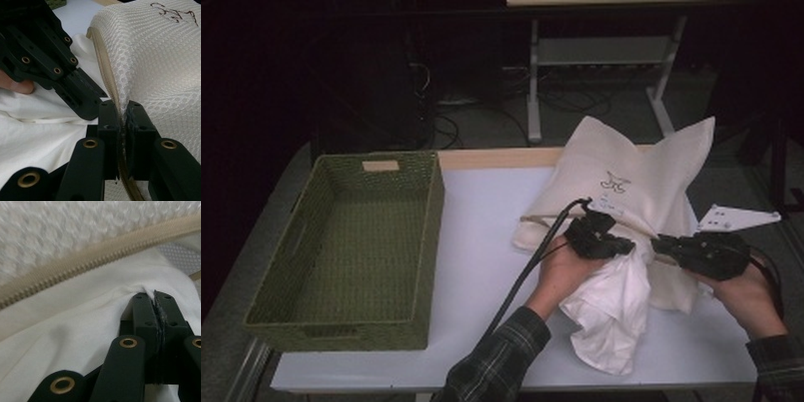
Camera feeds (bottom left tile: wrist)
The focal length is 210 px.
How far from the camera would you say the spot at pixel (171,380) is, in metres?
0.078 metres, roughly.

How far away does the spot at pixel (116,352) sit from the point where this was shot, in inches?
2.6 inches from the camera.

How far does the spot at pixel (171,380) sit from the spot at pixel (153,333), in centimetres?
About 2.0 centimetres, straight-line.

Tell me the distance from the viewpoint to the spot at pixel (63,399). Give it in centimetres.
That's 5.4 centimetres.

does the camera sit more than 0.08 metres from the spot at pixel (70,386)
no

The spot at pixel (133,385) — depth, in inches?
I'd say 2.1 inches.

